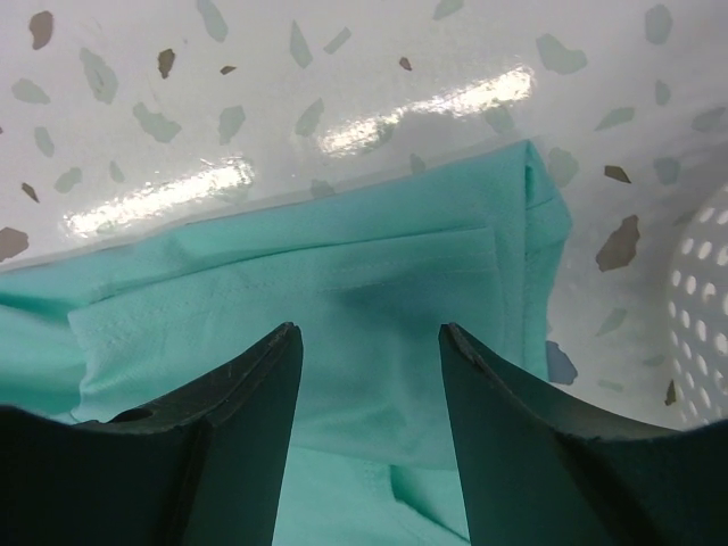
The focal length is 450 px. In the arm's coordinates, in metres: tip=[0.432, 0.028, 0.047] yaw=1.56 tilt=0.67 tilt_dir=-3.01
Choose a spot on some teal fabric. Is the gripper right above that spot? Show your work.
Teal fabric: at (458, 241)
Going straight down, the gripper lands at: (375, 315)
Error right in the picture ≈ 0.030 m
Error up in the picture ≈ 0.029 m
Picture right, in the arm's axes = (cos(yaw), sin(yaw)) = (cos(1.56), sin(1.56)) = (0.011, 1.000)
Picture up, in the arm's axes = (-sin(yaw), cos(yaw)) = (-1.000, 0.011)
Move = error right × picture right + error up × picture up = 0.030 × (0.011, 1.000) + 0.029 × (-1.000, 0.011) = (-0.029, 0.030) m
New position = tip + move = (0.432, 0.028) + (-0.029, 0.030) = (0.403, 0.058) m
Length of the move = √((-0.029)² + 0.030²) = 0.042 m
Lined up (within 0.02 m)? 0.042 ≥ 0.02, so no
